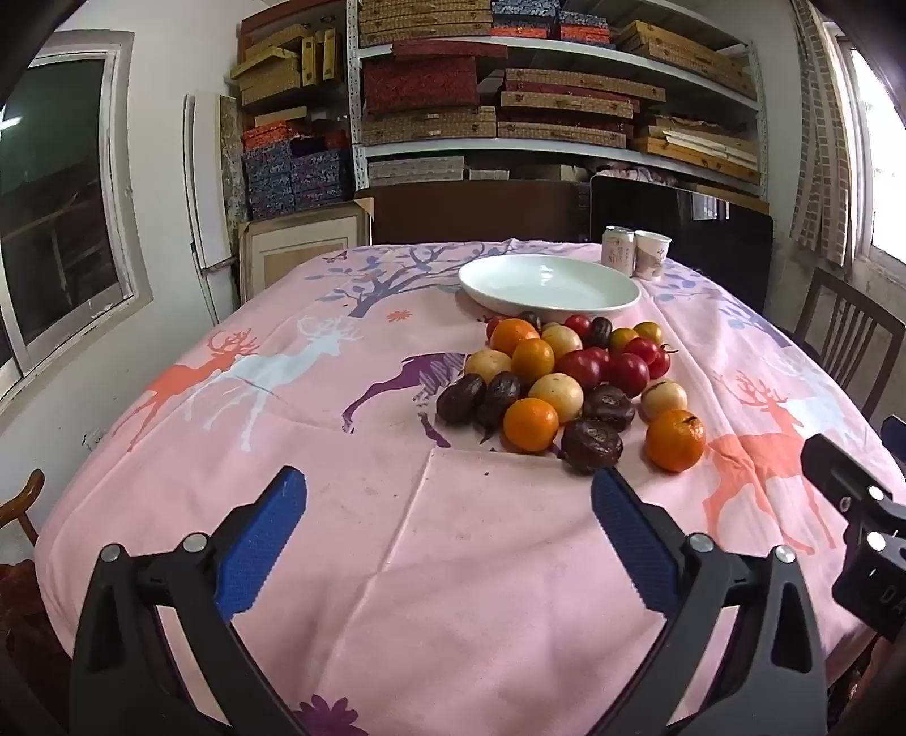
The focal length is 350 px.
Toward the white plate seen at x=558, y=287: does the small orange seen at x=530, y=423 go closer to the camera or farther from the camera?
1. closer 2. farther
2
At a 3 inches opening, is the small orange seen at x=530, y=423 narrow enough for the gripper fingers?
1. No 2. Yes
2
to bring the white plate seen at x=558, y=287 to the dark wrinkled fruit seen at x=593, y=445, closer to camera or farther from camera?
1. closer 2. farther
1
Toward the dark wrinkled fruit seen at x=593, y=445 in the image: is the white plate seen at x=558, y=287 moved up or down?
1. up 2. down
2
Left or right: which way does the dark wrinkled fruit seen at x=593, y=445 travel to reach the pink tree-print cloth seen at x=448, y=586 in this shot?
1. left 2. right
1
does moving the pink tree-print cloth seen at x=448, y=586 to the small orange seen at x=530, y=423 mean bringing it closer to the camera or farther from the camera?
1. farther 2. closer
1
Considering only the image's vertical axis, to reach the white plate seen at x=558, y=287, which way does the small orange seen at x=530, y=423 need to move?
1. up 2. down
1
